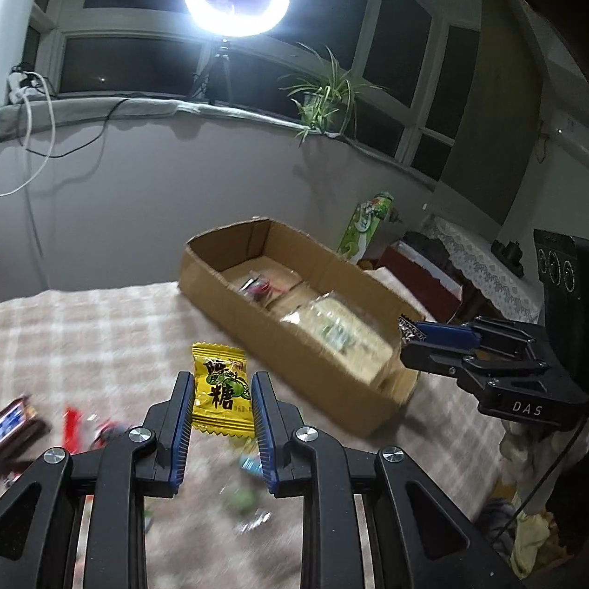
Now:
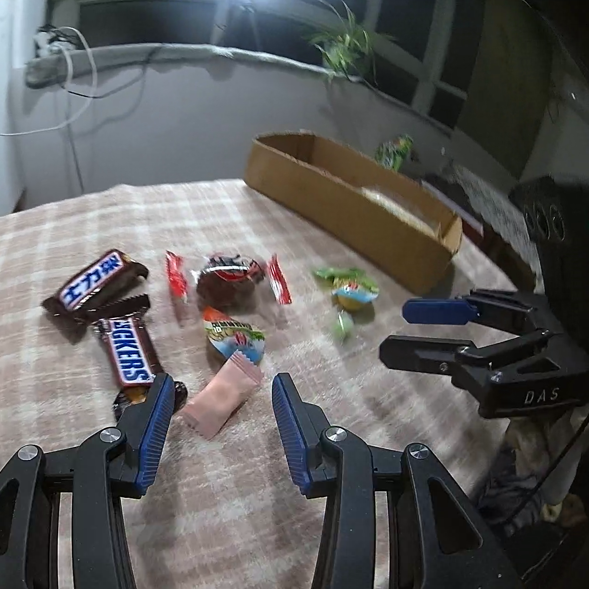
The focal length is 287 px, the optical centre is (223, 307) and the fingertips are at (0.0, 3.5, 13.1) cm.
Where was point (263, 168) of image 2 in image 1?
[195, 280]
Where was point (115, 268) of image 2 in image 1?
[19, 422]
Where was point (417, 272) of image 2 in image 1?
[357, 416]
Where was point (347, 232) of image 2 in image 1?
[282, 366]
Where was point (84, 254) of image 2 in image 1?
[1, 386]
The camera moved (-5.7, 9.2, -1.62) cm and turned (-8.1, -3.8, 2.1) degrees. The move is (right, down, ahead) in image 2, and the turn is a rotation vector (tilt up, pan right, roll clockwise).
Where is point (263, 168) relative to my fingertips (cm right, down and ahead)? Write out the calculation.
Match in image 1: (195, 280)
Lens distortion: too large to triangulate
Depth ≈ 29.7 cm
Right of the camera ≈ 4.6 cm
Down from the camera ≈ -15.8 cm
From the fingertips = (right, down, depth) - fingertips = (4.6, -15.8, 29.7) - (0.0, 3.5, 13.1) = (4.6, -19.3, 16.6) cm
Between the fingers? no
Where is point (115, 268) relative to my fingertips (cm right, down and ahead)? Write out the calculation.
Match in image 1: (19, 422)
Lens distortion: too large to triangulate
Depth ≈ 18.9 cm
Right of the camera ≈ -7.5 cm
Down from the camera ≈ -2.7 cm
From the fingertips = (right, down, depth) - fingertips = (-7.5, -2.7, 18.9) - (0.0, 3.5, 13.1) = (-7.5, -6.2, 5.8) cm
Between the fingers? no
